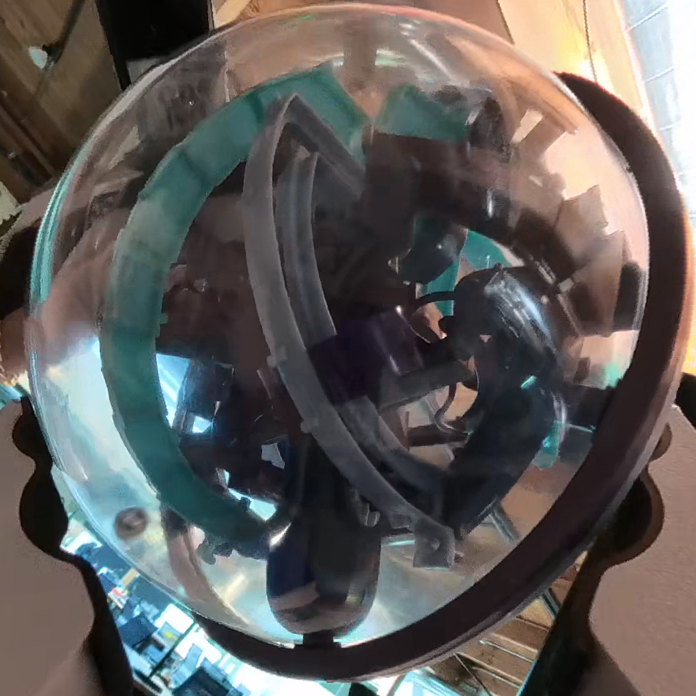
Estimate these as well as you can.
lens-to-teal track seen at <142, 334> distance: 0.103 meters
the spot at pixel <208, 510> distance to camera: 0.097 meters
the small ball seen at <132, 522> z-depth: 0.101 meters
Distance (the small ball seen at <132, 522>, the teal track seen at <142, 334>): 0.037 meters
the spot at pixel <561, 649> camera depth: 0.070 meters
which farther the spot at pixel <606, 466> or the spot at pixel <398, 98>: the spot at pixel <398, 98>
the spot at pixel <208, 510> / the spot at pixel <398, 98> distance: 0.087 meters
